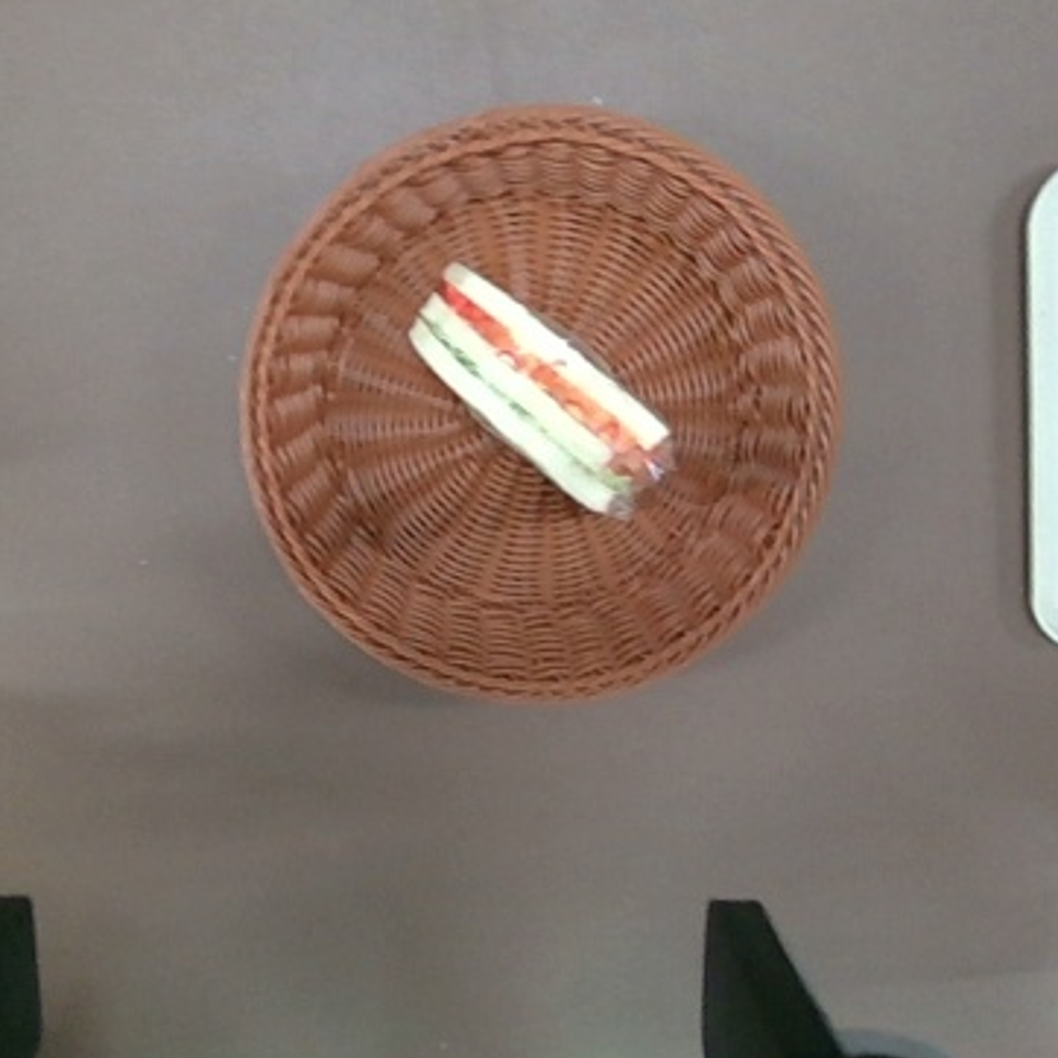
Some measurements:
between the basket near (369,539) and the sandwich, the smaller one irl is the sandwich.
The sandwich, compared to the basket near (369,539), appears on the right side in the image.
